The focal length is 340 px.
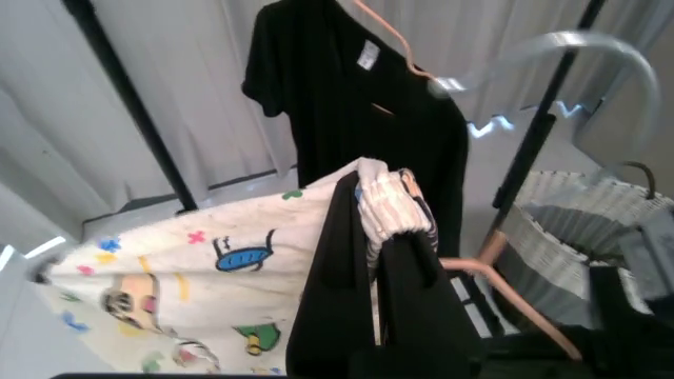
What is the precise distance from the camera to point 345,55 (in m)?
0.422

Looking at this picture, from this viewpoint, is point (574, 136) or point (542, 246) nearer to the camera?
point (542, 246)

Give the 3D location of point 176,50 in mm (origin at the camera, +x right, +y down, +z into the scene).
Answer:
(-538, -471, 1146)

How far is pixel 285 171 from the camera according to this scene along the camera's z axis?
1645mm

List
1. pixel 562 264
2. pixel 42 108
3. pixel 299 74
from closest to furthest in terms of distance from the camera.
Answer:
pixel 299 74 < pixel 562 264 < pixel 42 108

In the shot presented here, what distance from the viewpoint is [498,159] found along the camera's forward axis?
165.0 centimetres

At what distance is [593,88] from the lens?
170.9cm

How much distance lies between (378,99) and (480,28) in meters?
1.259

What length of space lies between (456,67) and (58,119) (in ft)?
5.202

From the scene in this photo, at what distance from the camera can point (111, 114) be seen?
1.234 metres

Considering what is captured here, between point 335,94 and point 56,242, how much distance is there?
1575mm

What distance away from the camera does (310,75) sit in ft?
1.614

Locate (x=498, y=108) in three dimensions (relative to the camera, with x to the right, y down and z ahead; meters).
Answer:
(0.840, -0.418, 1.772)

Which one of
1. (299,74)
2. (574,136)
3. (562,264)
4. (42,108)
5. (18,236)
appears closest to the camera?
(299,74)

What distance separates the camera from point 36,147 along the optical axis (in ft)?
4.002

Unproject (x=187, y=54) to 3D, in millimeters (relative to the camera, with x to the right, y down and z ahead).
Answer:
(-509, -466, 1170)

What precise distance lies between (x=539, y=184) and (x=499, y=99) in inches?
34.28

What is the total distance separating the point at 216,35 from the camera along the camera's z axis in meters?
1.151

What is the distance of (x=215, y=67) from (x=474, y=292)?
4.004 ft

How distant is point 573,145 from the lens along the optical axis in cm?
169.8

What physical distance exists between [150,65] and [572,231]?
59.28 inches

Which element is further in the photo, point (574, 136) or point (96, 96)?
point (574, 136)

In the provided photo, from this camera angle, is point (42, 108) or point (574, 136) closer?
point (42, 108)
